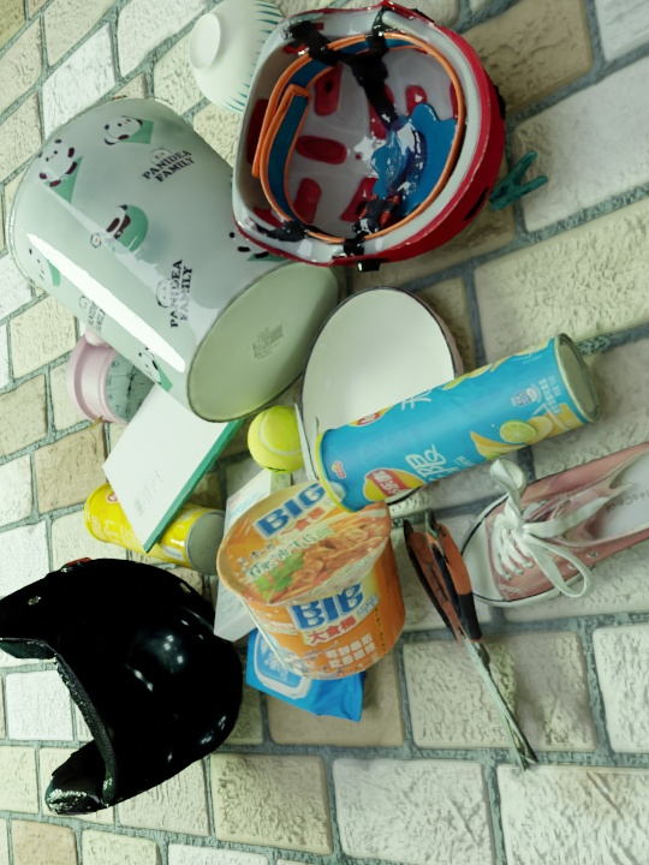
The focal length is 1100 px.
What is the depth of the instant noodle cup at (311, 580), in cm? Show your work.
Edge pixels: (312, 481), (312, 678)
Actual size across the line of sight ≈ 16.7 cm
Size in the image = 678 - 481 = 197 px
Distance = focal length × actual size / size in the image = 1100 × 16.7 / 197 = 93.2 cm
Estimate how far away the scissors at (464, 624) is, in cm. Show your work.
Edge pixels: (419, 516), (532, 767)
Actual size across the line of sight ≈ 21.8 cm
Size in the image = √((532 - 419)² + (767 - 516)²) = 275 px
Distance = focal length × actual size / size in the image = 1100 × 21.8 / 275 = 87.2 cm
